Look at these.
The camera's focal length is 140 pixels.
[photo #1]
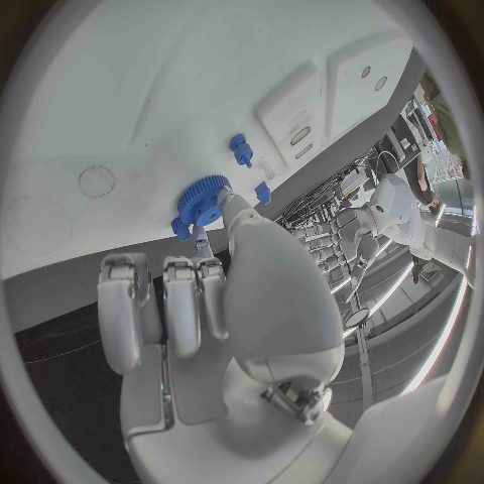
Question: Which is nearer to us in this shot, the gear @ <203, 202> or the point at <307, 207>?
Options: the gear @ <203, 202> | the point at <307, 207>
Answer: the gear @ <203, 202>

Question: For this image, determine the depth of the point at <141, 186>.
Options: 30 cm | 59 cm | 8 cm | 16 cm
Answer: 8 cm

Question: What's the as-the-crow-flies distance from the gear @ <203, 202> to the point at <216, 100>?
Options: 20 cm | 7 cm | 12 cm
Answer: 7 cm

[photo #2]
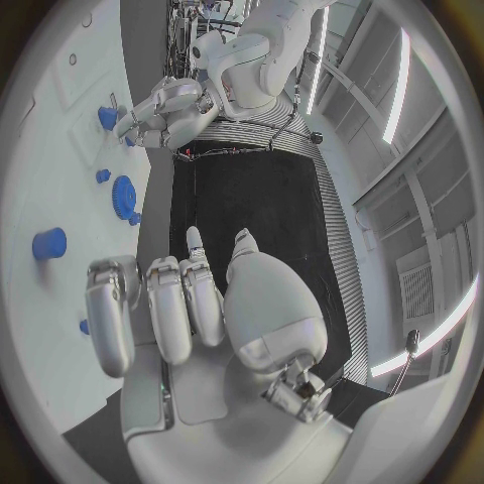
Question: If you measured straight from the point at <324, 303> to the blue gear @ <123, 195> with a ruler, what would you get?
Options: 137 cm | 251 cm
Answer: 137 cm

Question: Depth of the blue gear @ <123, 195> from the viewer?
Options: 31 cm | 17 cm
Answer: 17 cm

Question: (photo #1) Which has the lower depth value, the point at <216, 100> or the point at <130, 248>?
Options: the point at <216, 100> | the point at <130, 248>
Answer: the point at <216, 100>

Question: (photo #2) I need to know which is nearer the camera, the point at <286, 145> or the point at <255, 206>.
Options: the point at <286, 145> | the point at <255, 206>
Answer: the point at <255, 206>

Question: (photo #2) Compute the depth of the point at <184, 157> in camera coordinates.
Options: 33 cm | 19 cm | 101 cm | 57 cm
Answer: 57 cm

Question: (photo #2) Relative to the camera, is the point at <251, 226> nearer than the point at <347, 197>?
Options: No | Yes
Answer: Yes

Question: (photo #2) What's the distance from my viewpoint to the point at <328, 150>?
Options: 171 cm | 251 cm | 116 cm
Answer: 171 cm

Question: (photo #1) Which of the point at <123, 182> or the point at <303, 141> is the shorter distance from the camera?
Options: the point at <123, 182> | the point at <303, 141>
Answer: the point at <123, 182>

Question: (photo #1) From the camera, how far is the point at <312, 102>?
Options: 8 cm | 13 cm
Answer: 8 cm

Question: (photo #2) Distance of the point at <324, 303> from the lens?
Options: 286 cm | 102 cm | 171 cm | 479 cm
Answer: 102 cm

